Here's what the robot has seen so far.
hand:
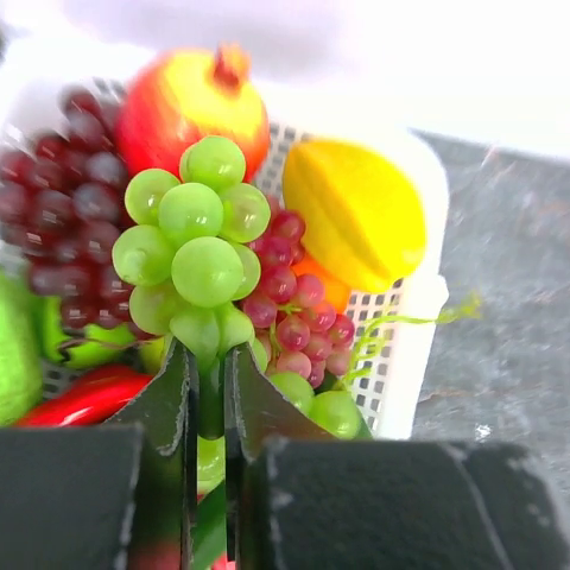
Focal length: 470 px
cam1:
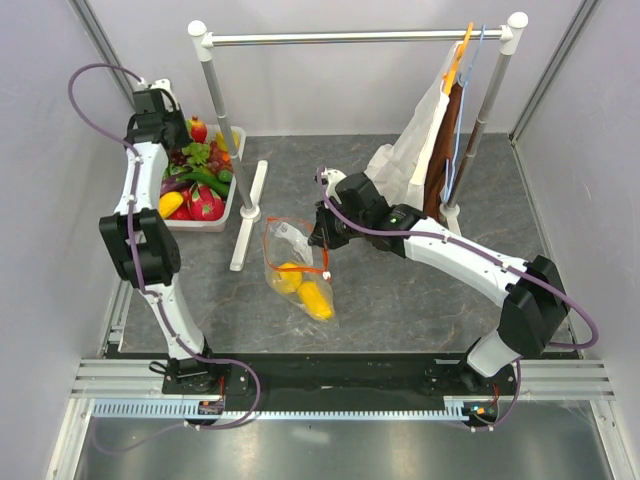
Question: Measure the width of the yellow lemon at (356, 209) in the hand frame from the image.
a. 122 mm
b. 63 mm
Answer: b.

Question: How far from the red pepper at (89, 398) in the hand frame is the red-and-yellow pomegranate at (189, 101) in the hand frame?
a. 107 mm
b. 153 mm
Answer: b.

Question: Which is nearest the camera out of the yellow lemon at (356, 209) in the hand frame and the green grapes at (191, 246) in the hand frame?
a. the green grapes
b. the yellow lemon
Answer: a.

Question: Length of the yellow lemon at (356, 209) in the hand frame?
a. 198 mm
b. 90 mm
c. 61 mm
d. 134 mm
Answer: b.

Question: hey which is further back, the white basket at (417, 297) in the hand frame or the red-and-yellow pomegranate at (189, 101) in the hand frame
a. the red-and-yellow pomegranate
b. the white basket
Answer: b.

